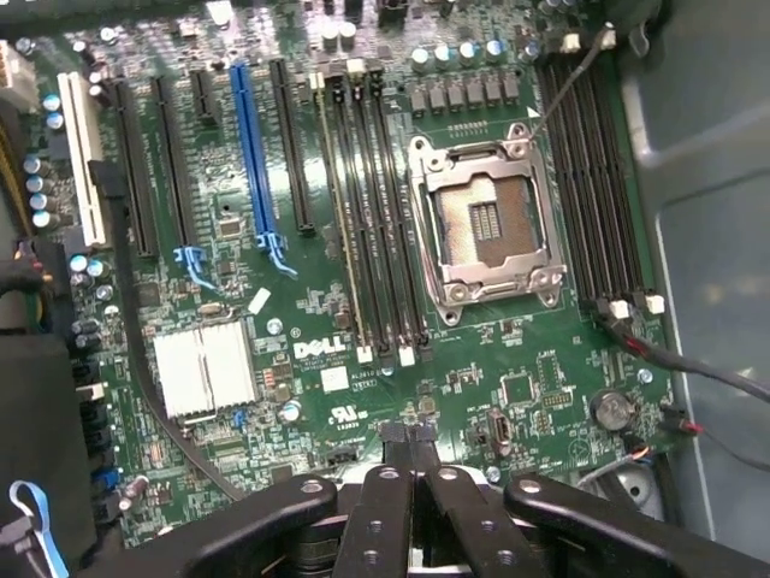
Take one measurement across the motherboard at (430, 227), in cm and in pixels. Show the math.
Real size ≈ 30.6 cm
Edge pixels: (73, 286), (636, 194)
Size in the image = sqrt((636 - 73)^2 + (286 - 194)^2) = 570 px
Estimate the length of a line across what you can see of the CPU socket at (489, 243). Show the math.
Real size ≈ 8.4 cm
Edge pixels: (471, 144), (499, 298)
Size in the image = sqrt((499 - 471)^2 + (298 - 144)^2) = 157 px
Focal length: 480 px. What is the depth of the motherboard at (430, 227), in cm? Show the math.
Distance from the camera = focal length * real size / size in the image = 480 * 30.6 / 570 = 25.8 cm
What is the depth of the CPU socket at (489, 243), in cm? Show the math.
Distance from the camera = focal length * real size / size in the image = 480 * 8.4 / 157 = 25.7 cm
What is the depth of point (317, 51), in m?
0.255
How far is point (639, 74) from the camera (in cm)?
25.6
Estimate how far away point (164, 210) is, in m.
0.247
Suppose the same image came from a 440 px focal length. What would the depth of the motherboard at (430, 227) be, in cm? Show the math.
Distance from the camera = focal length * real size / size in the image = 440 * 30.6 / 570 = 23.6 cm
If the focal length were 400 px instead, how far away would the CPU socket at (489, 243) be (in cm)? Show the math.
Distance from the camera = focal length * real size / size in the image = 400 * 8.4 / 157 = 21.4 cm
